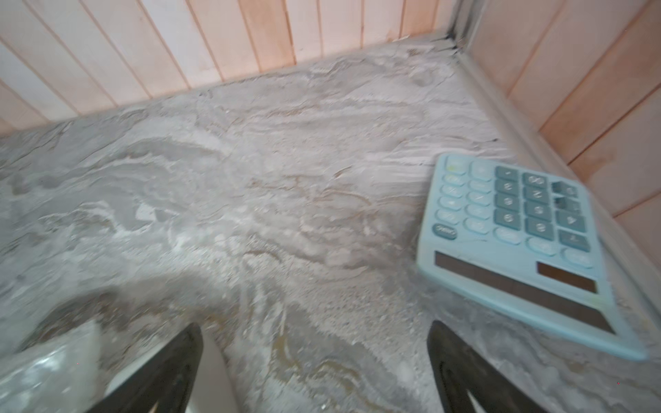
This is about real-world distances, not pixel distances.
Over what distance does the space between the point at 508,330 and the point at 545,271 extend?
4.9cm

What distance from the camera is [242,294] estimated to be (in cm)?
21.6

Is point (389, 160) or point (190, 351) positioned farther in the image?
point (389, 160)

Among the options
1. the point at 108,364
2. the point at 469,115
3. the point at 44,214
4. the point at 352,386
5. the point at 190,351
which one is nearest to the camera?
the point at 190,351

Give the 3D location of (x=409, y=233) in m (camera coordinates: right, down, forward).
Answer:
(0.089, 0.027, 0.221)

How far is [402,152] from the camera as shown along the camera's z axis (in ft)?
0.888

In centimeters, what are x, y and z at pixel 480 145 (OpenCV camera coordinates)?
(18.3, -6.1, 26.0)

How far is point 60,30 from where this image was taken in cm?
33.5

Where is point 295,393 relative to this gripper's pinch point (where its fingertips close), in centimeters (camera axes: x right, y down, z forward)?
(-1.7, 8.2, 7.9)

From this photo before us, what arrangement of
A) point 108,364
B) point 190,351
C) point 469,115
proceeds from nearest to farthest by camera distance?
1. point 190,351
2. point 108,364
3. point 469,115

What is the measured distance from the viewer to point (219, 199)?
0.914 feet

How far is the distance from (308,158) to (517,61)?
0.290 meters

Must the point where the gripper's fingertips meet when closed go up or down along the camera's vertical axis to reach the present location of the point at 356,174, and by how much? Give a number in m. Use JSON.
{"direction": "up", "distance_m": 0.082}

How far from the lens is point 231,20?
0.343 meters

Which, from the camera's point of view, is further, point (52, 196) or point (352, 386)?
point (52, 196)

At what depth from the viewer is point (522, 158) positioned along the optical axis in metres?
0.248

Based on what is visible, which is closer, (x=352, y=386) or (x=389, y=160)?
(x=352, y=386)

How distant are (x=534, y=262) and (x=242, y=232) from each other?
0.830 feet

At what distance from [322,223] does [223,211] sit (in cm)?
11.7

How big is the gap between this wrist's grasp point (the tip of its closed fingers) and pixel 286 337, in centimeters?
11.5

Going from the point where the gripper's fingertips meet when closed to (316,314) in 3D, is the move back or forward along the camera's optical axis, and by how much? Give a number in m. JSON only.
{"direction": "forward", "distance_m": 0.103}

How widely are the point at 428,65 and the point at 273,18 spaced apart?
23.9 centimetres

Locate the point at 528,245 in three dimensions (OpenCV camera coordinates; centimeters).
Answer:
(15.9, 3.0, 17.3)

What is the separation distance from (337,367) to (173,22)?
459 millimetres

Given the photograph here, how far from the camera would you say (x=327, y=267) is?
21.7 centimetres

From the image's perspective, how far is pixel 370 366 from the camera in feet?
0.575

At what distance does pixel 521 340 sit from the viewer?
0.556 feet
